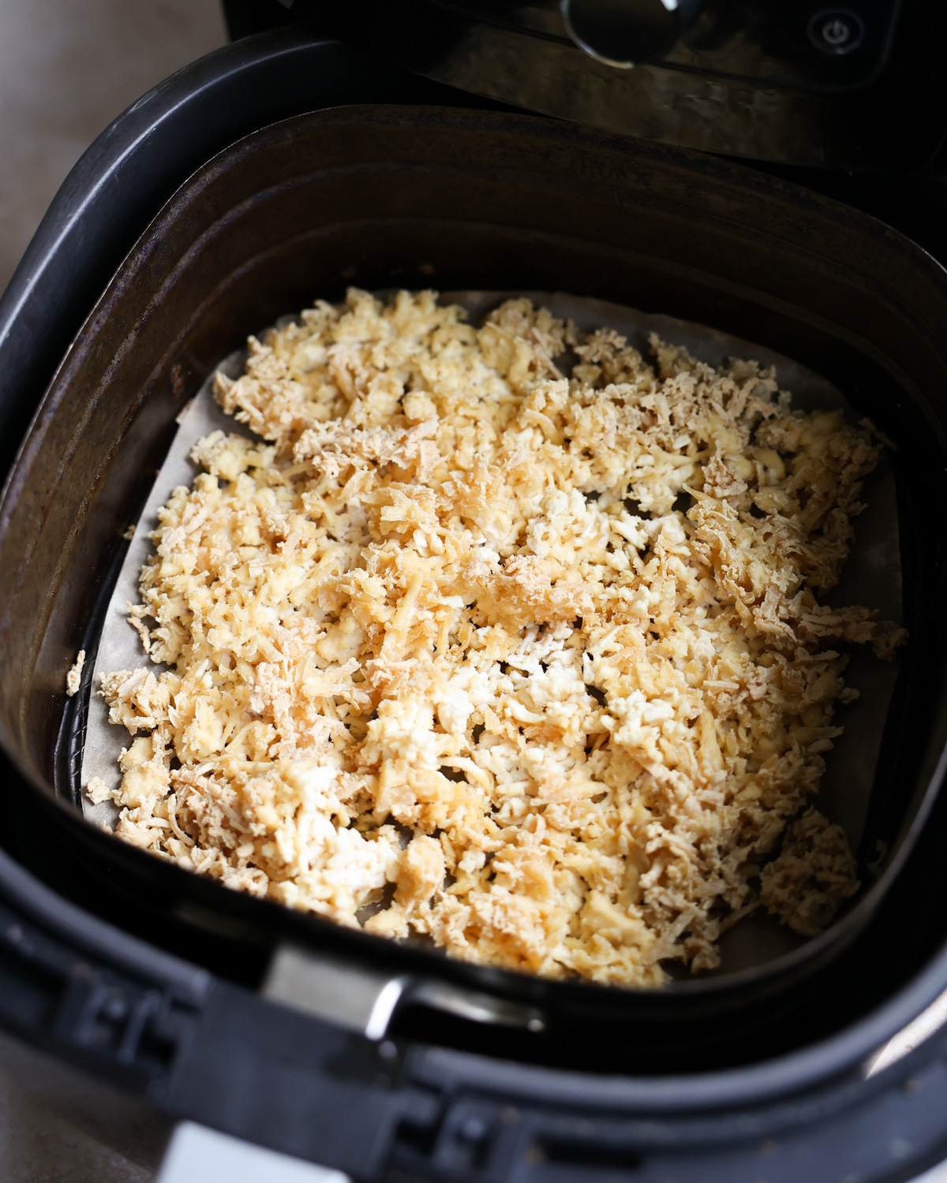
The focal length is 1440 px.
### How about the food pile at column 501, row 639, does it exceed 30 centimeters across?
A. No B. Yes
A

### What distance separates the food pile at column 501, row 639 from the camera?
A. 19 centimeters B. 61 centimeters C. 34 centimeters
C

